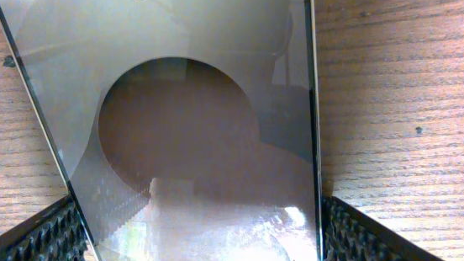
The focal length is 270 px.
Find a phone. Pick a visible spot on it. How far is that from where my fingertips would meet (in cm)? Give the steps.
Where the fingertips would meet: pixel (207, 211), depth ~ 9.5 cm
Phone: pixel (163, 50), depth ~ 7.7 cm
Ahead = object depth - fingertip depth = 7.7 - 9.5 = -1.8 cm
Right of the fingertips ~ -1.2 cm
Down from the fingertips ~ -5.1 cm
Straight-line distance = sqrt(ahead**2 + right**2 + down**2) = sqrt((-1.8)**2 + (-1.2)**2 + (-5.1)**2) = 5.5 cm
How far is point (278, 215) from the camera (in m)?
0.094
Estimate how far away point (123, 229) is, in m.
0.098
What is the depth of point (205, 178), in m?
0.090
